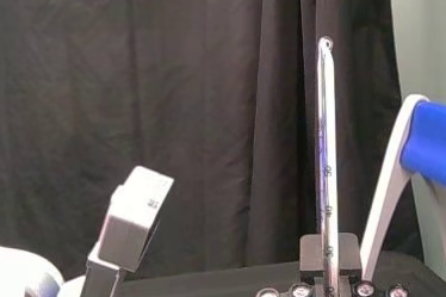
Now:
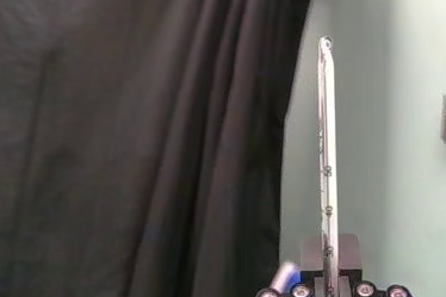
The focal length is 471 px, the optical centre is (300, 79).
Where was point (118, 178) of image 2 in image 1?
[222, 68]
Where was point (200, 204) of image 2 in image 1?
[307, 76]
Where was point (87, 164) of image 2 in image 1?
[189, 58]
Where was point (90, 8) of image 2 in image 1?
out of view
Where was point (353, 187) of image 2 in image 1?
out of view
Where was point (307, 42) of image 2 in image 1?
out of view
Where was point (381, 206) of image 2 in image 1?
out of view
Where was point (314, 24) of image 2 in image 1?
out of view
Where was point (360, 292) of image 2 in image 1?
on the gripper
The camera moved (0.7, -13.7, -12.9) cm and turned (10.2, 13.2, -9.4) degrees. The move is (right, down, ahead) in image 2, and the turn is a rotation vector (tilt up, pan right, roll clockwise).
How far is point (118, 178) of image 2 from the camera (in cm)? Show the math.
In image 1: (222, 68)
Lens distortion: small
Corrected for the turn = (222, 68) rotated by (-10.2, -13.2, 9.4) degrees = (99, 131)
Disparity in y = 131 - 178 = -47 px
Pixels from centre = 131 - 79 = 52 px
Depth = (focal length * move down - pixels from centre * move ahead) / disparity = (471 * (-13.7) - 52 * (-12.9)) / (-47) = (-6452.7 - (-670.8)) / (-47) = -5781.9 / (-47) = 123.0 cm
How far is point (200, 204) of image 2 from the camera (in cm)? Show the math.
In image 1: (307, 76)
Lens distortion: small
Corrected for the turn = (307, 76) rotated by (-10.2, -13.2, 9.4) degrees = (190, 154)
Disparity in y = 154 - 204 = -50 px
Pixels from centre = 154 - 79 = 75 px
Depth = (focal length * move down - pixels from centre * move ahead) / disparity = (471 * (-13.7) - 75 * (-12.9)) / (-50) = (-6452.7 - (-967.5)) / (-50) = -5485.2 / (-50) = 109.7 cm
